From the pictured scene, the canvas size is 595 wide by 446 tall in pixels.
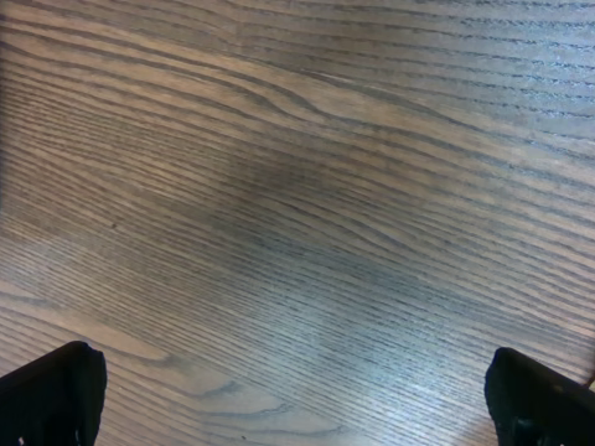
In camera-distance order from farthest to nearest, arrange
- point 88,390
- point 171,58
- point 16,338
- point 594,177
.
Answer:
point 16,338 > point 171,58 > point 594,177 > point 88,390

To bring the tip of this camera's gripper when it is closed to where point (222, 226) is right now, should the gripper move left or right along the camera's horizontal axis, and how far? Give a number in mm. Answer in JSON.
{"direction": "left", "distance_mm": 34}

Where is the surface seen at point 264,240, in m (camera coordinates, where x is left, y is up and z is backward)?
(0.016, -0.009, -0.192)

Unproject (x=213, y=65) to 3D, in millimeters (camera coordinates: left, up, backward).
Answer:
(37, 70, -176)

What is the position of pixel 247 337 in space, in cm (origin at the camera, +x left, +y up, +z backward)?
(2.6, -6.0, -21.0)

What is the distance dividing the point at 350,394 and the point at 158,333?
0.364 ft

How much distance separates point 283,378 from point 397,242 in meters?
0.096

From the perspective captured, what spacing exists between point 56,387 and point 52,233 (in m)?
0.177

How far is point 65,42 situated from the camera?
0.194m

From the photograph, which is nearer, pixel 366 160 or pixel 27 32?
pixel 366 160

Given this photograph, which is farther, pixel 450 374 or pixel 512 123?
pixel 450 374

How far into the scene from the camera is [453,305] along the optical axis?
0.176 m

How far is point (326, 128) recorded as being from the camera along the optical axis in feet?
0.559

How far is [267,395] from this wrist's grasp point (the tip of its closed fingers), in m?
0.137

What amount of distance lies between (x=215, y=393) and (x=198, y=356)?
0.024 metres

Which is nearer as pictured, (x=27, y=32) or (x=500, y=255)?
(x=500, y=255)

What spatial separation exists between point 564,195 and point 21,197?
0.271 meters

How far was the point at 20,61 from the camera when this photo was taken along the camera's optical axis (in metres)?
0.204

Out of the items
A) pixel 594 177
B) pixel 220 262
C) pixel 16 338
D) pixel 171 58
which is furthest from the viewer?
pixel 16 338

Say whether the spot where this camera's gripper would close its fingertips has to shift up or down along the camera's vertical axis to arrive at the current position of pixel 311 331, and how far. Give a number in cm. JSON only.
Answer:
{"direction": "down", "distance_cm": 2.0}

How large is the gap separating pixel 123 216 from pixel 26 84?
0.278 ft

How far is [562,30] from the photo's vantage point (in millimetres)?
139

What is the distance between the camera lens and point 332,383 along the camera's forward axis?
204mm

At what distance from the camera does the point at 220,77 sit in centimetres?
17.7

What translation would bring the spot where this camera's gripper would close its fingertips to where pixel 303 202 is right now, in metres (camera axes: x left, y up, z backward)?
(-0.005, 0.043, -0.087)

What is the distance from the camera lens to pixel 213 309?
0.212 m

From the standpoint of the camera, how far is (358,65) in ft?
0.526
